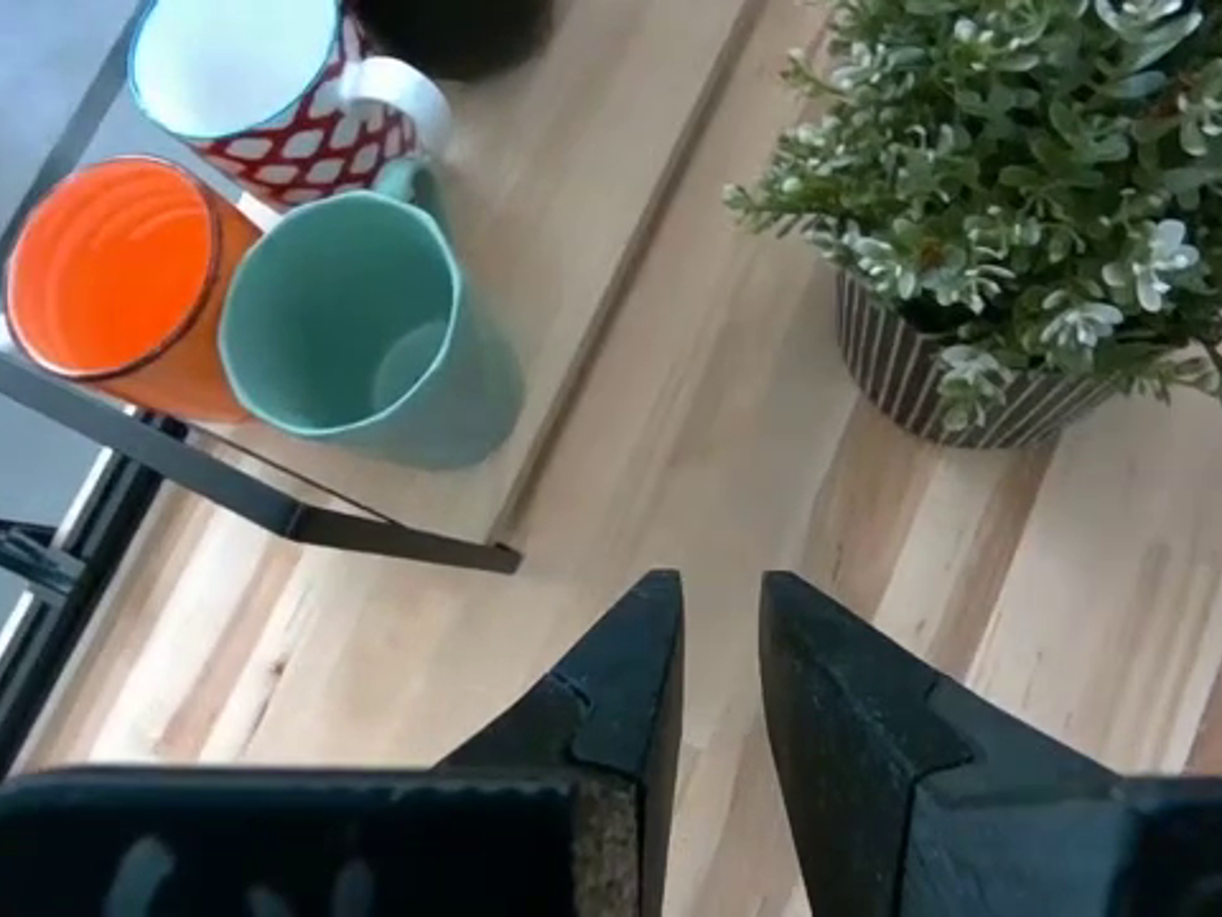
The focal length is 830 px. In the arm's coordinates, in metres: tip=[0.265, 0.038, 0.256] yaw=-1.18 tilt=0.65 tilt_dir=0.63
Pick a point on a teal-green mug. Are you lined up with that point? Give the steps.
Teal-green mug: at (357, 322)
Where the gripper would land, going straight down: (791, 672)
Offset right in the image ≈ -0.167 m
Offset up in the image ≈ 0.138 m
Image right, in the arm's axes = (cos(yaw), sin(yaw)) = (cos(-1.18), sin(-1.18)) = (0.381, -0.925)
Image up, in the arm's axes = (-sin(yaw), cos(yaw)) = (0.925, 0.381)
Move = offset right · image right + offset up · image up = -0.167 · (0.381, -0.925) + 0.138 · (0.925, 0.381) = (0.064, 0.207) m
Goal = tip + move = (0.265, 0.038) + (0.064, 0.207) = (0.329, 0.245) m
Distance to move = √(0.064² + 0.207²) = 0.217 m
Lined up (within 0.02 m)? 0.217 ≥ 0.02, so no
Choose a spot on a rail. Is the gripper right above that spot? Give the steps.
Rail: at (215, 469)
Where the gripper would land, going straight down: (791, 672)
Offset right in the image ≈ -0.149 m
Offset up in the image ≈ 0.050 m
Image right, in the arm's axes = (cos(yaw), sin(yaw)) = (cos(-1.18), sin(-1.18)) = (0.381, -0.925)
Image up, in the arm's axes = (-sin(yaw), cos(yaw)) = (0.925, 0.381)
Move = offset right · image right + offset up · image up = -0.149 · (0.381, -0.925) + 0.050 · (0.925, 0.381) = (-0.011, 0.157) m
Goal = tip + move = (0.265, 0.038) + (-0.011, 0.157) = (0.254, 0.195) m
Distance to move = √((-0.011)² + 0.157²) = 0.157 m
Lined up (within 0.02 m)? 0.157 ≥ 0.02, so no
